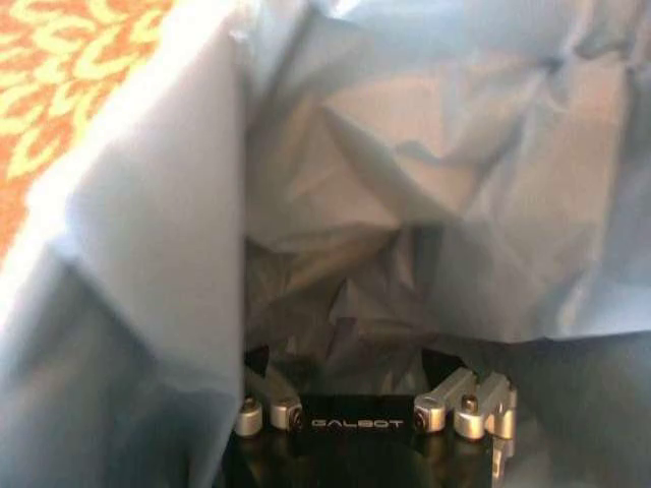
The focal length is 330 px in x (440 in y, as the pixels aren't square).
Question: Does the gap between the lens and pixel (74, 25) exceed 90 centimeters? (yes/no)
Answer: no

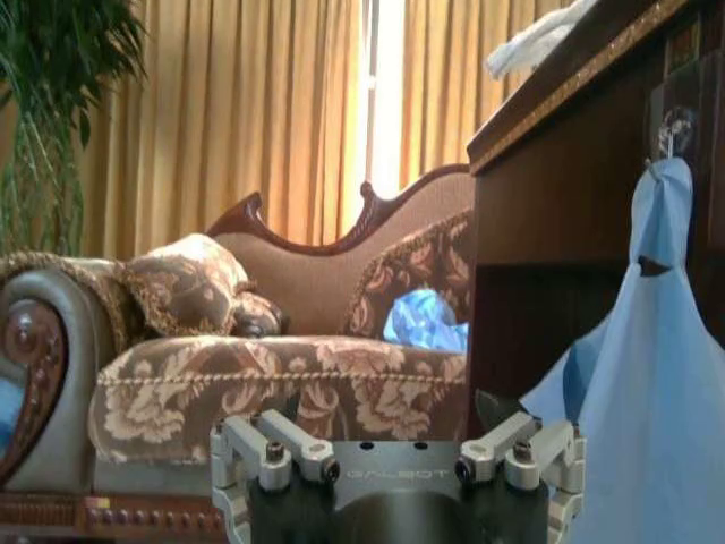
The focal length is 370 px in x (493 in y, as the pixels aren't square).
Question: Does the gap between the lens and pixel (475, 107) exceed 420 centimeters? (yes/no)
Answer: no

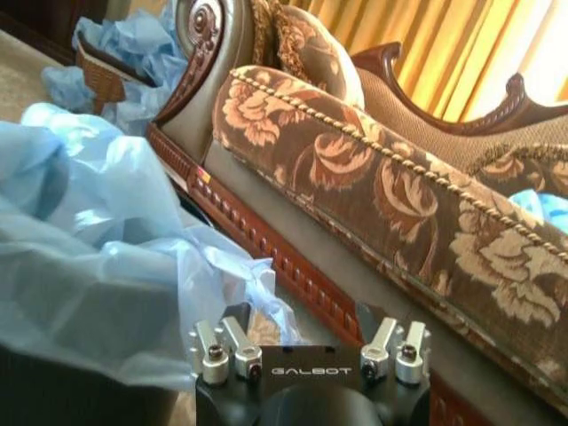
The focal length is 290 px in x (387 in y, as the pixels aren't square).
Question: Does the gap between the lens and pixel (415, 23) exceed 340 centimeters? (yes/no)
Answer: no

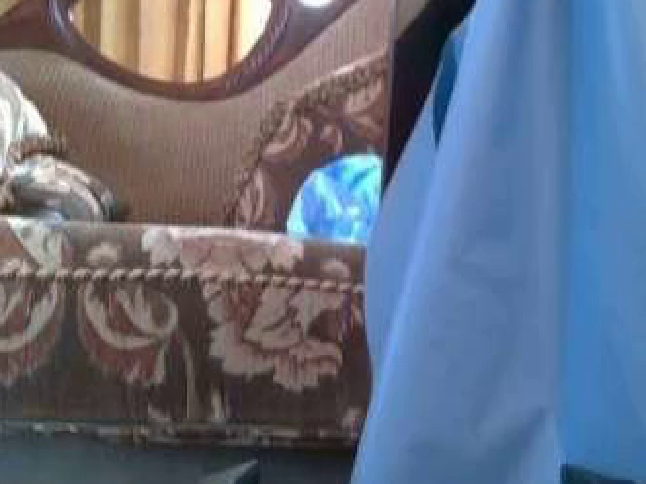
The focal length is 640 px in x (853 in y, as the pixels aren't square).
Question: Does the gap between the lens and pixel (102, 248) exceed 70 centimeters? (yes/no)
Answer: yes

